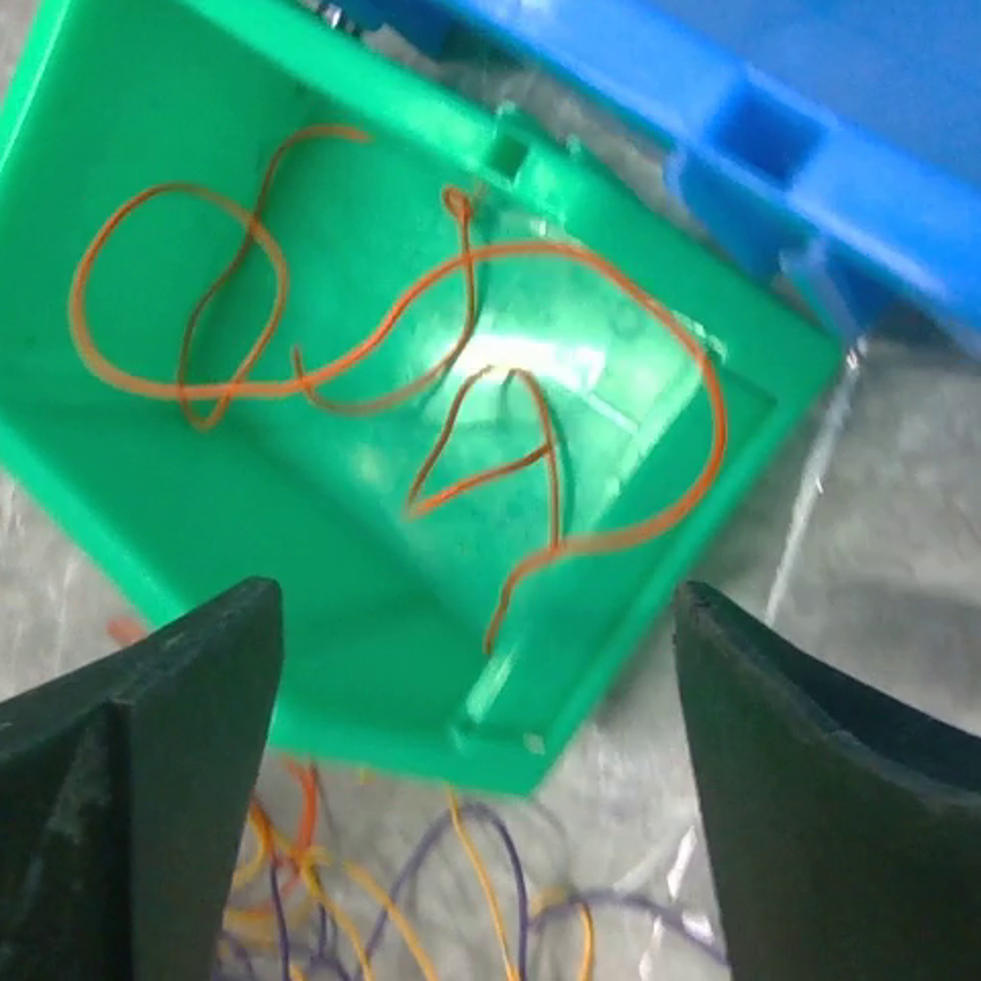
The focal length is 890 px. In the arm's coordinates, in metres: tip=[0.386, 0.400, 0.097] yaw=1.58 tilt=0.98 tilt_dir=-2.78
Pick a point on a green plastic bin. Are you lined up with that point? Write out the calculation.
Green plastic bin: at (162, 90)
Where the gripper would land if lowered vertically: (559, 581)
Gap right in the picture ~ -0.099 m
Gap up in the picture ~ 0.117 m
Picture right, in the arm's axes = (cos(yaw), sin(yaw)) = (cos(1.58), sin(1.58)) = (-0.009, 1.000)
Picture up, in the arm's axes = (-sin(yaw), cos(yaw)) = (-1.000, -0.009)
Move = gap right * picture right + gap up * picture up = -0.099 * (-0.009, 1.000) + 0.117 * (-1.000, -0.009) = (-0.116, -0.100) m
Target = tip + move = (0.386, 0.400) + (-0.116, -0.100) = (0.270, 0.300) m
Length of the move = sqrt((-0.116)**2 + (-0.100)**2) = 0.153 m
Lined up (within 0.02 m)? 0.153 >= 0.02, so no
